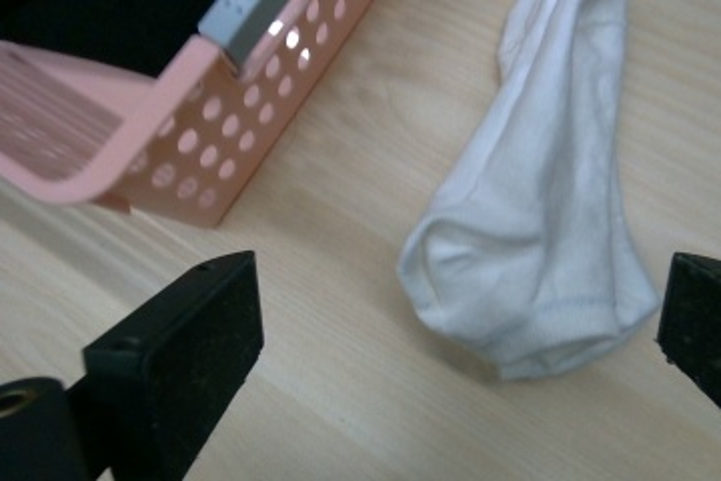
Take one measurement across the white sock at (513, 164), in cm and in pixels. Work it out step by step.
Real size ≈ 15.5 cm
Opposite edges: (500, 43), (538, 375)
Size in pixels = √((538 - 500)² + (375 - 43)²) = 334 px
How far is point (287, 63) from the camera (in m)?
0.184
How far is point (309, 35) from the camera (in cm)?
18.7
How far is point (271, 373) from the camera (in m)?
0.191
